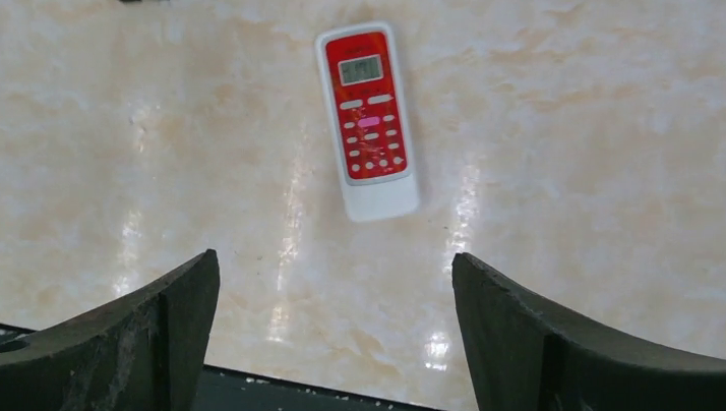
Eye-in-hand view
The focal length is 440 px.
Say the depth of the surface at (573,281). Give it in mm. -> 330 millimeters.
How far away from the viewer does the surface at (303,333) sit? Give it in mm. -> The depth is 336 millimeters.
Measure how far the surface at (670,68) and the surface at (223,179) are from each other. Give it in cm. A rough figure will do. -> ~33 centimeters
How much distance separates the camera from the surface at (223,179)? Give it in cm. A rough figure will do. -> Depth: 32 centimeters.
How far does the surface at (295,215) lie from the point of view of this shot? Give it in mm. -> 324 millimeters or so.
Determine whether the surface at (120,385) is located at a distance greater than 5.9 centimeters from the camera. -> Yes
